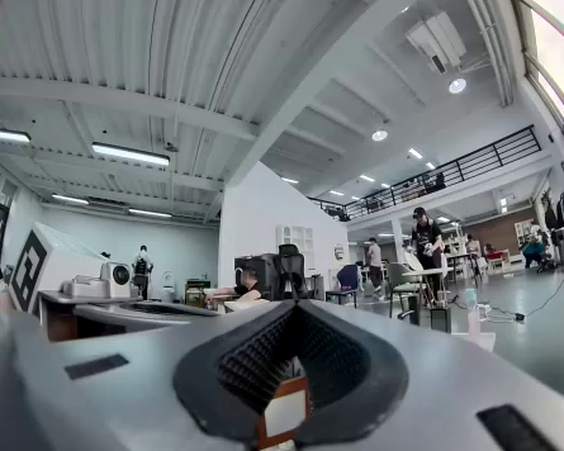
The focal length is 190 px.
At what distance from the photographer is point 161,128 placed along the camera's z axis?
2.205 meters

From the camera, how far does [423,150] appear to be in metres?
5.441

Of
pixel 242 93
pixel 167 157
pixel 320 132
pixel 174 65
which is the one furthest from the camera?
pixel 320 132

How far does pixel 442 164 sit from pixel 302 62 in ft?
20.454

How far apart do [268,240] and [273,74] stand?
3.253 metres

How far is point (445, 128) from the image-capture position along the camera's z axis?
14.966 feet

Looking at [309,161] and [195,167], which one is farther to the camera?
[309,161]

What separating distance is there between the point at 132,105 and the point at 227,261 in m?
2.572

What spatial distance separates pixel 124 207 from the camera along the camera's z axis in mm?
4342

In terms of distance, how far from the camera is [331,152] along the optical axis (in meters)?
7.802

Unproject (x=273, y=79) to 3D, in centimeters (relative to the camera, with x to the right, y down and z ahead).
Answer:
(-11.4, -143.9, 159.4)

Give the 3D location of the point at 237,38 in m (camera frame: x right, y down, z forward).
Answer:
(-0.410, -1.541, 1.175)

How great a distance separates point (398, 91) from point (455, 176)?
3.243 meters

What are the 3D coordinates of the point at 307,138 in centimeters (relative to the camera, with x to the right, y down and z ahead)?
(96.3, -340.0, 701.0)

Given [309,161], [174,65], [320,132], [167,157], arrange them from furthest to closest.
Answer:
[309,161] > [320,132] > [167,157] > [174,65]

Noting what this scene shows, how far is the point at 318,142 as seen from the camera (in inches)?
283.14

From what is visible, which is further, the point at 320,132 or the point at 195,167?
the point at 320,132

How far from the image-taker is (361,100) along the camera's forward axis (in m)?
5.259

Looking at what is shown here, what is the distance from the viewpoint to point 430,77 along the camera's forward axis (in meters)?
3.672

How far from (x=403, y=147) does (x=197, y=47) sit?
720.1 centimetres

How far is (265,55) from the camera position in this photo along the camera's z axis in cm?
133.1

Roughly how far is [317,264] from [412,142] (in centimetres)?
550.2

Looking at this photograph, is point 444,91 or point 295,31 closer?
point 295,31
